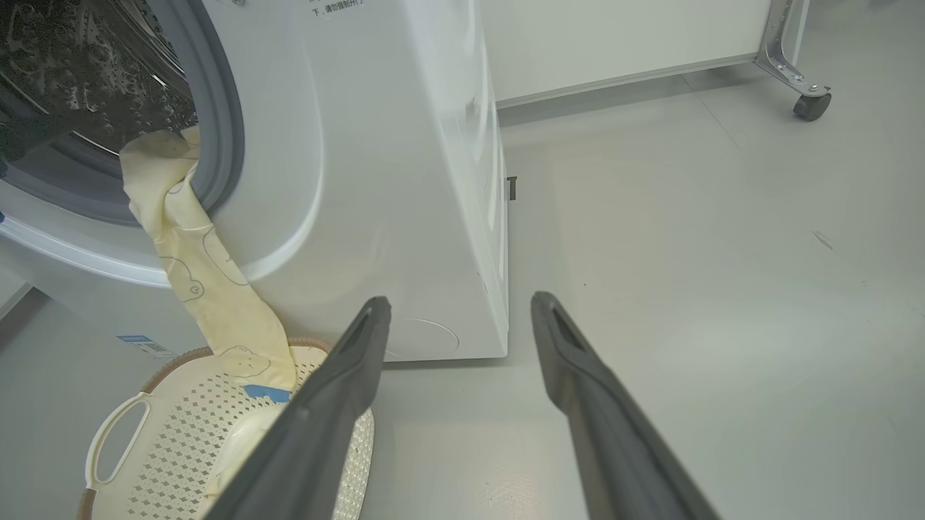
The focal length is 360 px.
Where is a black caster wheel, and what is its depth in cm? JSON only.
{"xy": [811, 107], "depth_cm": 64.9}
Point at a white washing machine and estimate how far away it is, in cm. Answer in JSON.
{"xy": [335, 87], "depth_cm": 21.7}
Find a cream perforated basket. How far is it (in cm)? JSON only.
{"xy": [194, 401], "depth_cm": 47.7}
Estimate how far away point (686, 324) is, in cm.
46.9
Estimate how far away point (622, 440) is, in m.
0.06
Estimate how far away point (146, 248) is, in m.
0.39
